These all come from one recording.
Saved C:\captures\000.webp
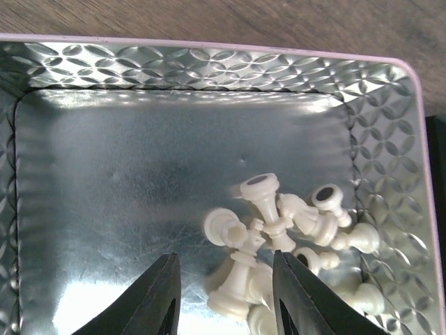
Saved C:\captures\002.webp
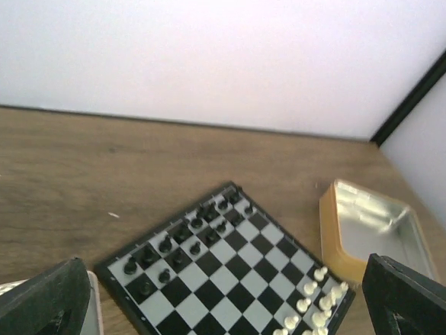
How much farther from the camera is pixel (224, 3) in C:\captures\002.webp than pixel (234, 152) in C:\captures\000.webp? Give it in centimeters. 38.8 centimetres
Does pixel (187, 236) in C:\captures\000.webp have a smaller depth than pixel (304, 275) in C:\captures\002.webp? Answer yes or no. yes
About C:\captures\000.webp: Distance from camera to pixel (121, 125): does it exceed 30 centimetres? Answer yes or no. no
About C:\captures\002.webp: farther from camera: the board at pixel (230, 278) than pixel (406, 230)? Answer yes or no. no
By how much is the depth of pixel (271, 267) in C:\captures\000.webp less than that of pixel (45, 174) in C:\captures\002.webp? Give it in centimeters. 32.7 centimetres
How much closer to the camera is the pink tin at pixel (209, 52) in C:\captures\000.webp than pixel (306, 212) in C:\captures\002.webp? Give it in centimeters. 48.7 centimetres
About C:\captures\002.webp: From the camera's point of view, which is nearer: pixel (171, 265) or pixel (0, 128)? pixel (171, 265)
